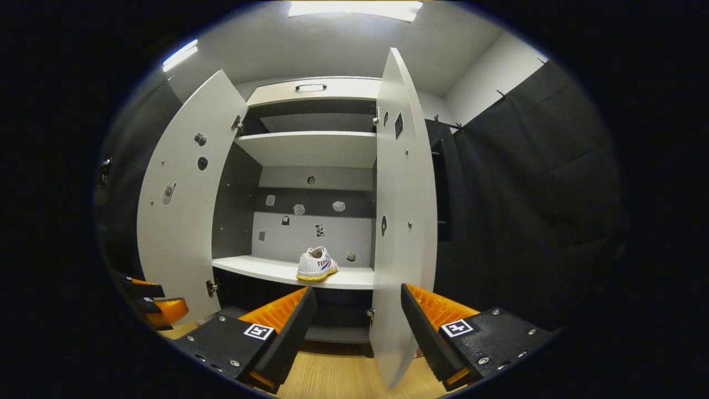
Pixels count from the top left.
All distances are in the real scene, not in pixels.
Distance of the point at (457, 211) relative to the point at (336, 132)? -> 789 mm
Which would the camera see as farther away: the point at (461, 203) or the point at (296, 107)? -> the point at (461, 203)
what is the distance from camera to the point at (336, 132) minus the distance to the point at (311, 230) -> -193 mm
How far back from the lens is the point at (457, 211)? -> 869 mm
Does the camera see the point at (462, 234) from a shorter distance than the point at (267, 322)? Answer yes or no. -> no
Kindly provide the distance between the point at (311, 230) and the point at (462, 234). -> 780 mm
